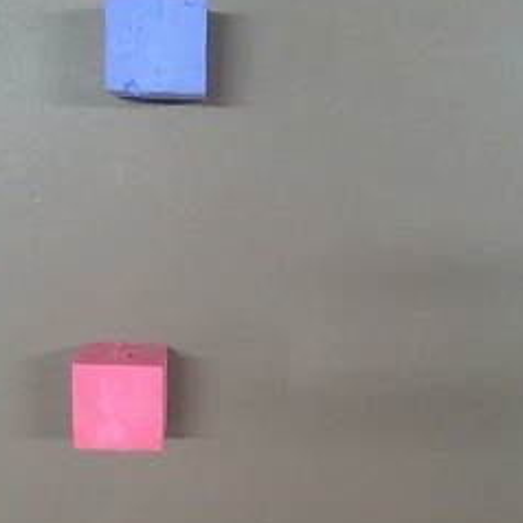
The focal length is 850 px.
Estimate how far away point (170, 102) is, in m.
0.577
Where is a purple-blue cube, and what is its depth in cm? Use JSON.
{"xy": [154, 42], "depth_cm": 51.4}
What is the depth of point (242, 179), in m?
0.591
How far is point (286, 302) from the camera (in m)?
0.611
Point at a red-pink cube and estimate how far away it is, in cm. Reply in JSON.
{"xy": [119, 398], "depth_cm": 56.4}
